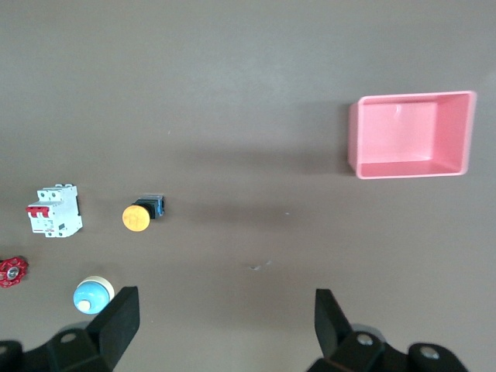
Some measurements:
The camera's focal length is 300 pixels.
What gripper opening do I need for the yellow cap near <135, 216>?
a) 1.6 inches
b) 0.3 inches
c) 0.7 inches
a

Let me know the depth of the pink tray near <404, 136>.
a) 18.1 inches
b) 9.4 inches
a

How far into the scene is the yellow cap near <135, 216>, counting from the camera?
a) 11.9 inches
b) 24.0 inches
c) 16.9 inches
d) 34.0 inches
c

